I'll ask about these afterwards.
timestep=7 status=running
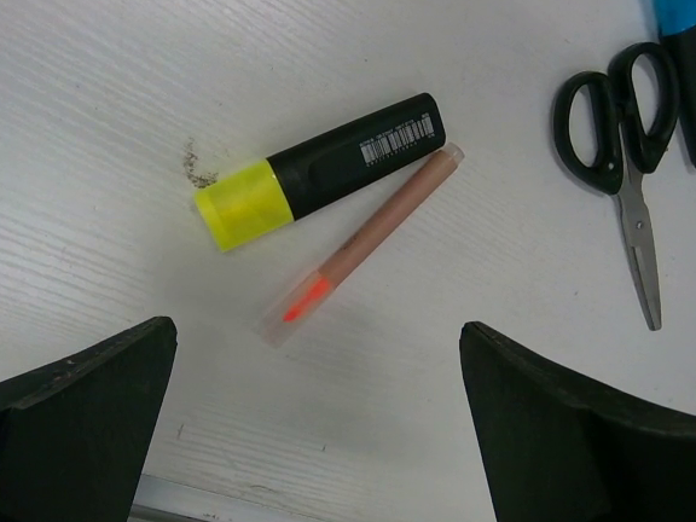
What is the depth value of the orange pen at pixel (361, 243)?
about 207 millimetres

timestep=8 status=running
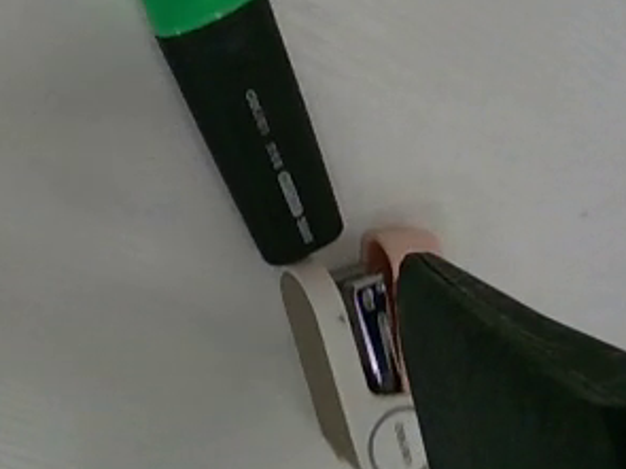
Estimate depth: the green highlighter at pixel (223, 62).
about 185 millimetres

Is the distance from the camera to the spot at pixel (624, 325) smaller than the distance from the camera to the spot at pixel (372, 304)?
no

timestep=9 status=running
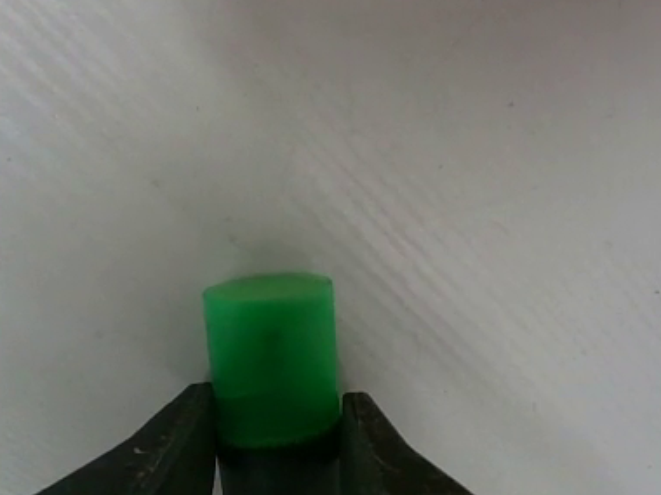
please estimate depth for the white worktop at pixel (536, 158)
about 145 millimetres

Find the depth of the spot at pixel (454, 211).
about 145 millimetres

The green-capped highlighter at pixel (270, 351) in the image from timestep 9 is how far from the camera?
about 127 millimetres

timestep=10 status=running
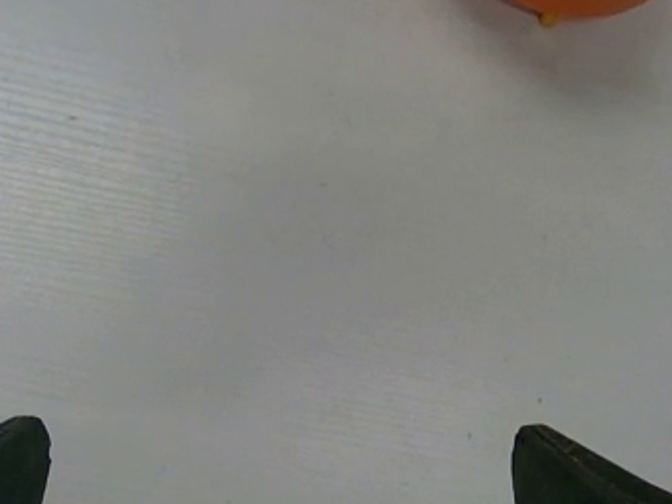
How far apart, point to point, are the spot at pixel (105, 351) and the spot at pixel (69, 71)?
about 108 millimetres

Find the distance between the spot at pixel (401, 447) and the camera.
about 317 millimetres

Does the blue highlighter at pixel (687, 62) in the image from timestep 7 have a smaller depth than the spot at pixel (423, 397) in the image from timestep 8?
no

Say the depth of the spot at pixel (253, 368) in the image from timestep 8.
about 249 millimetres

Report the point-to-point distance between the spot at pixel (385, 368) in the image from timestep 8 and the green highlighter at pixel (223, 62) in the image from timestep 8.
about 94 millimetres

